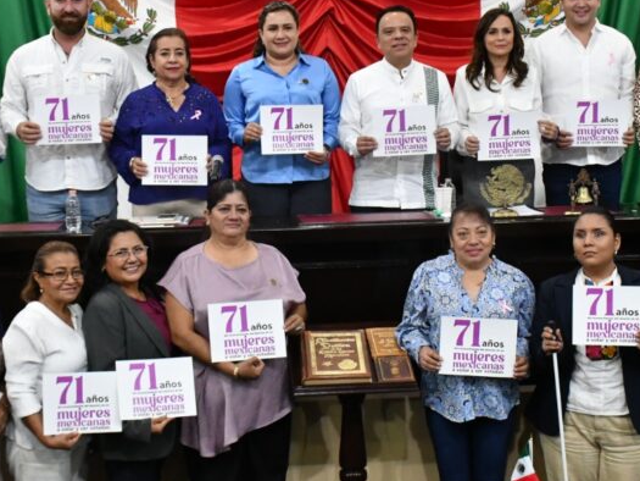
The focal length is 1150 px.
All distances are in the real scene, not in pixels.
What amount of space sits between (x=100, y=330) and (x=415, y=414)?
124cm

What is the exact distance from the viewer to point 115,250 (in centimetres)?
396

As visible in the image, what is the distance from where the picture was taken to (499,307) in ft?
12.9

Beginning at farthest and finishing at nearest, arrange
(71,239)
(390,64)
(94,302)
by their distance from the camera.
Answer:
(390,64)
(71,239)
(94,302)

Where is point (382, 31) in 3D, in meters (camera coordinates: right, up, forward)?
(0.30, 0.99, 5.41)

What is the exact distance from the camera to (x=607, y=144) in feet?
17.4

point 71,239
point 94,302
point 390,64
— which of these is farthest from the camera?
point 390,64

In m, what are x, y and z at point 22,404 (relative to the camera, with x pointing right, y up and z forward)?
(-0.96, -0.53, 3.77)

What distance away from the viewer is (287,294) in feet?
13.4

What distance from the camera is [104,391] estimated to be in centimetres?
375

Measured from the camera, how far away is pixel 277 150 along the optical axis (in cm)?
515

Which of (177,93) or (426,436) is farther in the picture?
(177,93)

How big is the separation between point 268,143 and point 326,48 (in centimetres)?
208

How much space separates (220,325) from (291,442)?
2.37 feet

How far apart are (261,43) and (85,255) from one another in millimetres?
1791

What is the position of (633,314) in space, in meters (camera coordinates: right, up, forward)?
(1.02, -0.24, 3.72)

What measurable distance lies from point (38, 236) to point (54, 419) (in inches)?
44.4

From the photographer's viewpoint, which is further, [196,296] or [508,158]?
[508,158]

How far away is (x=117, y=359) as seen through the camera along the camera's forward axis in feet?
12.5

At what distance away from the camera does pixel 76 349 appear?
3.86m

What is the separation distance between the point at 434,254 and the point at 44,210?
6.21ft

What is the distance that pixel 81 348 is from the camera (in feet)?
12.7

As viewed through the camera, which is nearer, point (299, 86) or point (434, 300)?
point (434, 300)
